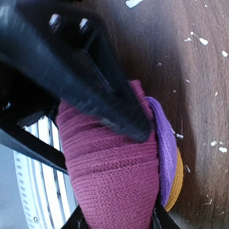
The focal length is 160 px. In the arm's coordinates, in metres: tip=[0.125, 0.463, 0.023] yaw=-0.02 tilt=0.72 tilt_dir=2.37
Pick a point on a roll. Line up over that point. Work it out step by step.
Roll: at (113, 176)
Spot straight below the gripper: (130, 192)
Error right in the image ≈ 0.018 m, ignoring height (the point only appears left of the landing spot because of the viewpoint)
Error up in the image ≈ 0.028 m
Image right, in the arm's axes = (cos(yaw), sin(yaw)) = (cos(-0.02), sin(-0.02)) = (1.000, -0.020)
Image up, in the arm's axes = (-sin(yaw), cos(yaw)) = (0.020, 1.000)
Move = error right · image right + error up · image up = 0.018 · (1.000, -0.020) + 0.028 · (0.020, 1.000) = (0.019, 0.028) m
New position = tip + move = (0.125, 0.463) + (0.019, 0.028) = (0.144, 0.491) m
Length of the move = √(0.019² + 0.028²) = 0.034 m
Lined up to begin with (within 0.02 m)? 0.034 ≥ 0.02, so no
